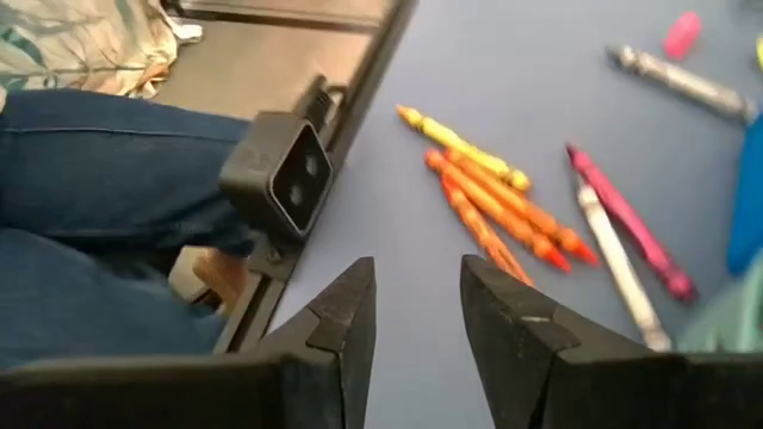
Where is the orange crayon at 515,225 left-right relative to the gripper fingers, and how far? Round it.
Right 5 cm
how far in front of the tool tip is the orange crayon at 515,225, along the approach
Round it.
Around 8 cm
